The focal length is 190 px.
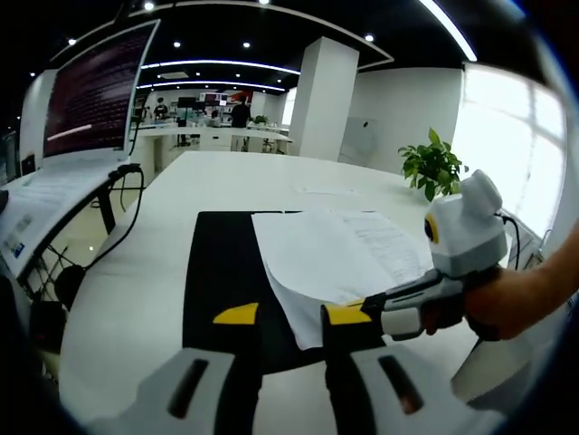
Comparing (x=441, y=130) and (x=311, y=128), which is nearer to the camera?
(x=441, y=130)

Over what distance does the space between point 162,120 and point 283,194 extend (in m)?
5.469

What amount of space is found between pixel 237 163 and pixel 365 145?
3014mm

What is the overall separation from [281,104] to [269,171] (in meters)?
6.647

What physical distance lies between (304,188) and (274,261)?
14.59 inches

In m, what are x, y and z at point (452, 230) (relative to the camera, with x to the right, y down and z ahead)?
(0.115, 0.010, 0.100)

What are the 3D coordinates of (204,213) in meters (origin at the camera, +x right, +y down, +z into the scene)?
(-0.179, -0.008, 0.364)

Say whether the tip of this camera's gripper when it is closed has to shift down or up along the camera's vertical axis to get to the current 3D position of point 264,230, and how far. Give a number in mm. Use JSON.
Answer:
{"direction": "up", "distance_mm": 34}

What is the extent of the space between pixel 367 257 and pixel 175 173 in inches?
24.60

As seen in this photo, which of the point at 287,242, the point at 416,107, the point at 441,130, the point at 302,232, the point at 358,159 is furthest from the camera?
the point at 358,159

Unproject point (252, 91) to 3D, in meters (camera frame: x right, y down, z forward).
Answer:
(-1.408, -4.520, 5.717)

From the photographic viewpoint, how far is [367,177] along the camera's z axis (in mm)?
1007

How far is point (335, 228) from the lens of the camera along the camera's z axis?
0.378m

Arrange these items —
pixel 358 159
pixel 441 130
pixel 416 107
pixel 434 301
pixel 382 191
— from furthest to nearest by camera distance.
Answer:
pixel 358 159
pixel 416 107
pixel 441 130
pixel 382 191
pixel 434 301

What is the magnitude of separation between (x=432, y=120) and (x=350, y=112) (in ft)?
6.268

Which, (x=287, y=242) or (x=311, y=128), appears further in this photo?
(x=311, y=128)

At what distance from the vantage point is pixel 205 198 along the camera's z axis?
426 mm

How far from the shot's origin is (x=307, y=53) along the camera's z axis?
7.759ft

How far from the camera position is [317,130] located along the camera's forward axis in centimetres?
269.3

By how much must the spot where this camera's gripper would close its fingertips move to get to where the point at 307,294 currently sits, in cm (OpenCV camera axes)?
(1.6, 3.9, 11.2)

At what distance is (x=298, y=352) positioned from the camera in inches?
6.20

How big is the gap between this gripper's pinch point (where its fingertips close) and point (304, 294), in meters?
0.118

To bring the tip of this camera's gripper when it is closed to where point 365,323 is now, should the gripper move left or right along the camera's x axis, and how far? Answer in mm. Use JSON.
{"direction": "right", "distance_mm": 32}

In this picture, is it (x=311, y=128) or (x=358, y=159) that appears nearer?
(x=311, y=128)

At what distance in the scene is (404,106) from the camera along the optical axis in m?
2.268

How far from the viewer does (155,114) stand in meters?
3.675

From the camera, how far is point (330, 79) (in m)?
2.310
